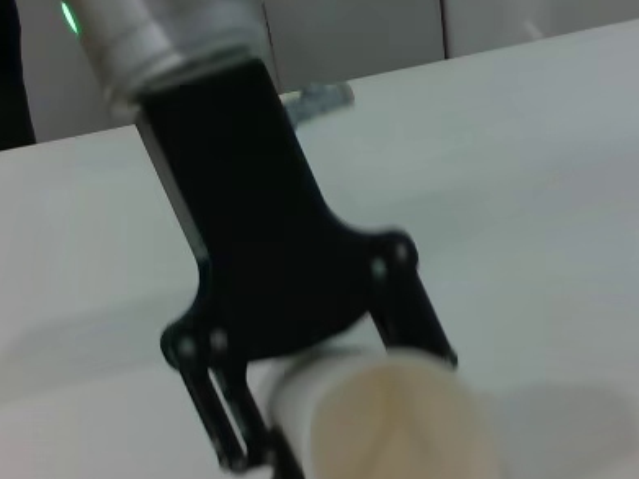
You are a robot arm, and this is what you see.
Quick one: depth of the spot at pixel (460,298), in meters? 0.514
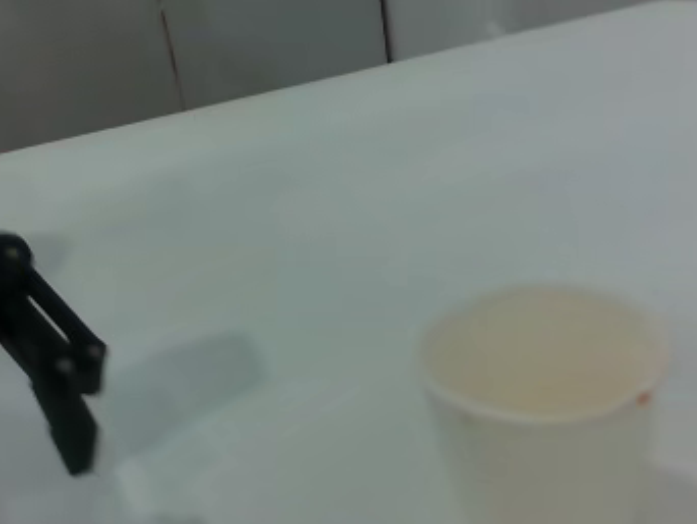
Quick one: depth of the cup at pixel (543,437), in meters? 0.356
